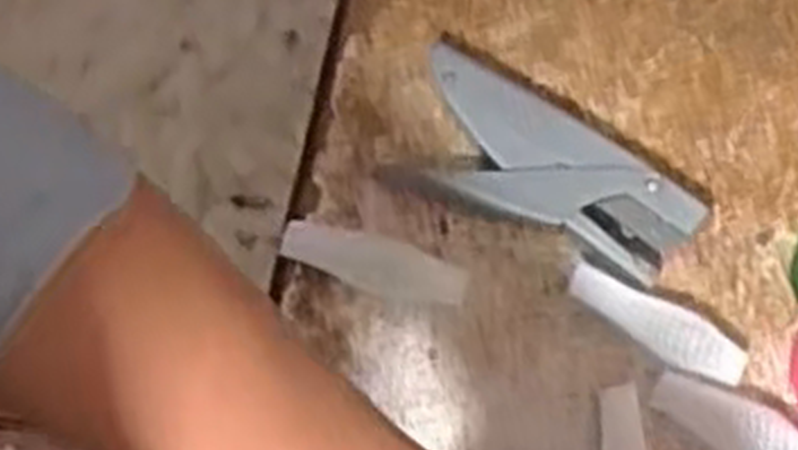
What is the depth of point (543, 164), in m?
0.660
